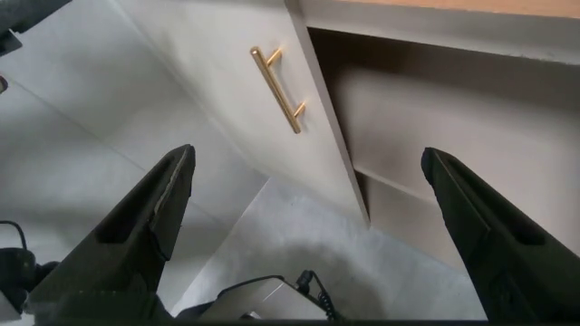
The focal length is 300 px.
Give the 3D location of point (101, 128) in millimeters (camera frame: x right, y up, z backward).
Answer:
(-367, 69, -577)

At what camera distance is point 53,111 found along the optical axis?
1.683ft

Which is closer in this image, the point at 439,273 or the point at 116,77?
the point at 116,77

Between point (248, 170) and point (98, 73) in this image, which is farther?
point (248, 170)

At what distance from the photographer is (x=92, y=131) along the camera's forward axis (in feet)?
1.869

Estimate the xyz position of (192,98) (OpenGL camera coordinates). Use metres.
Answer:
(-0.226, 0.153, -0.692)

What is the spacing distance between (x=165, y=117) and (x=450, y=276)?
80.4 centimetres

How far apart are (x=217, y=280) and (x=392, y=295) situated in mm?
585

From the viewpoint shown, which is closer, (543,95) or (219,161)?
(543,95)

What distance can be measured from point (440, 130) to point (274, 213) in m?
0.665

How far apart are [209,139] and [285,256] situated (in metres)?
0.466

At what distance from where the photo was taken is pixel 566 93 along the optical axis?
48.9cm

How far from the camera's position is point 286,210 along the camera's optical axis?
1.050 meters

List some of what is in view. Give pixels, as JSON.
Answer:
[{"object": "gold bar handle", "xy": [275, 89]}]

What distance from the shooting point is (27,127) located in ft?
1.623

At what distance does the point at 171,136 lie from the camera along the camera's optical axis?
695 millimetres

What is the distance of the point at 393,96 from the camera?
0.597 meters

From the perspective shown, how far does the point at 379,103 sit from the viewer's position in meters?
0.603
